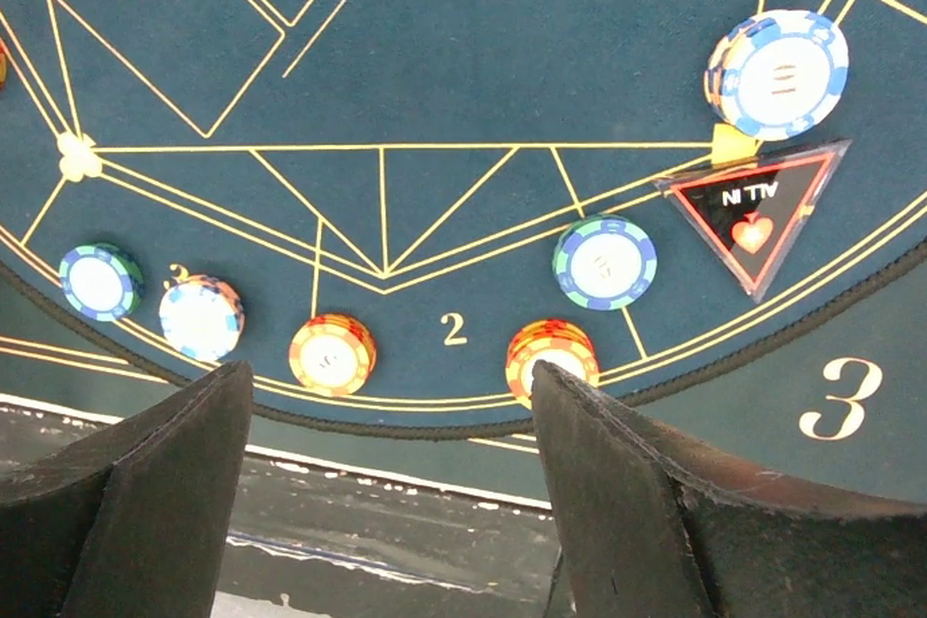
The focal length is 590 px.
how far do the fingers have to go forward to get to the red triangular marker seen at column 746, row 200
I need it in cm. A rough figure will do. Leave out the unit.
11
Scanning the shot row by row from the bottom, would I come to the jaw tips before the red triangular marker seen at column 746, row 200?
yes
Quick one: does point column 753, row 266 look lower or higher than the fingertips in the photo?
higher
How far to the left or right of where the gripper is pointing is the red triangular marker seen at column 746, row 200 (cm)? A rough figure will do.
right 14
